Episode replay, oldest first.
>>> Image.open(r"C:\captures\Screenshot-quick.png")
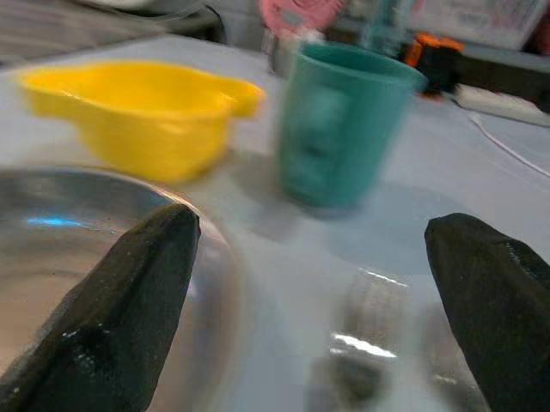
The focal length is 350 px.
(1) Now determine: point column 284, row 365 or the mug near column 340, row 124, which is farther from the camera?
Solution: The mug near column 340, row 124.
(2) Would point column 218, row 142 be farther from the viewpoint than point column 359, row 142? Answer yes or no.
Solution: Yes.
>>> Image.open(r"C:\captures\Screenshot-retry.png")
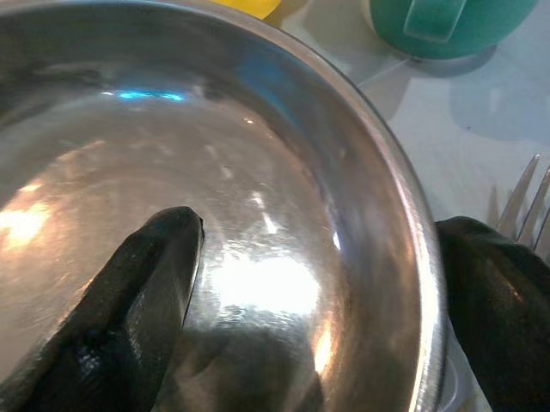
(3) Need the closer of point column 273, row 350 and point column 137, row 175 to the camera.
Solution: Point column 273, row 350.
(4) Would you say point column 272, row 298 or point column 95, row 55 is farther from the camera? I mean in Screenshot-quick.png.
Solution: Point column 95, row 55.
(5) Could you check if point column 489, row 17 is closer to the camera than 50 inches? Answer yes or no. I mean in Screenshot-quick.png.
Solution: Yes.
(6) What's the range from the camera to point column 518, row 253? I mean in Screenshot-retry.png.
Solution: 2.7 inches.
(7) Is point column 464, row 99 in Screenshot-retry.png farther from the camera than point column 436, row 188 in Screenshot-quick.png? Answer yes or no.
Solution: No.
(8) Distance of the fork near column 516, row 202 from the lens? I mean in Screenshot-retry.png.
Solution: 4.8 inches.
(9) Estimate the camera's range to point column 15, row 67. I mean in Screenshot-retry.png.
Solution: 4.4 inches.
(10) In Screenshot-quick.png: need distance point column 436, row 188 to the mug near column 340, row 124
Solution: 5.9 inches.
